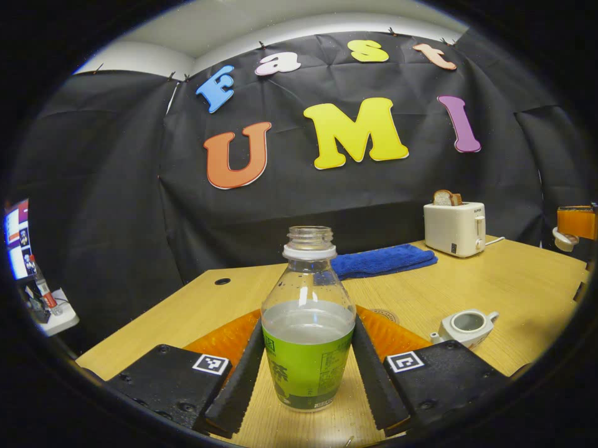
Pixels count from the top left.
### How far away does the point at [159, 167] sit from the point where this was shot? Use a full sentence.
The distance from the camera to the point at [159, 167] is 726 mm.

### What is the distance between the camera and the point at [146, 165]? Use a full sentence.
The camera sees the point at [146, 165] at a depth of 666 mm.

### Need depth of the point at [446, 339] from the camera. Use a full sentence.
Seen from the camera, the point at [446, 339] lies at a depth of 119 mm.

### How far is the point at [159, 167] away from the point at [376, 163]? Use a full sentence.
The point at [159, 167] and the point at [376, 163] sit about 917 mm from each other.

### Estimate, in the real 3D scene, the distance from the point at [232, 142] to the point at [446, 339]. Use a full sentence.
The point at [446, 339] lies at a distance from the point at [232, 142] of about 850 mm.

### From the camera, how far is the point at [143, 233]? Use a full sentence.
The range from the camera to the point at [143, 233] is 627 mm.

### how far is it the point at [146, 165] to the point at [308, 134]
Use a full sentence.
The point at [146, 165] and the point at [308, 134] sit about 722 mm from each other.

### For this image, determine the depth of the point at [308, 134]. Use a full sentence.
In this image, the depth of the point at [308, 134] is roughly 636 mm.

